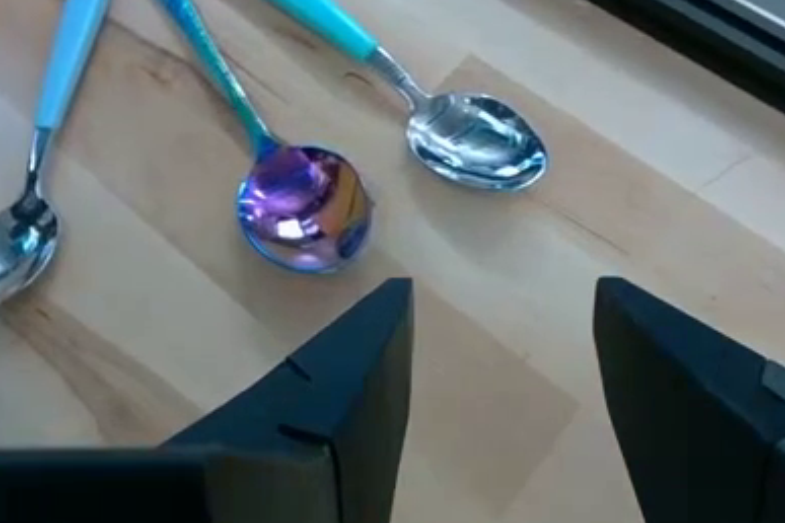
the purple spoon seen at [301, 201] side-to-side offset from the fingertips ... 6 cm to the left
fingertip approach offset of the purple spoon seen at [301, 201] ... 10 cm
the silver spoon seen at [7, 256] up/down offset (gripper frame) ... 4 cm down
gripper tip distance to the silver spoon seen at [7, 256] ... 20 cm
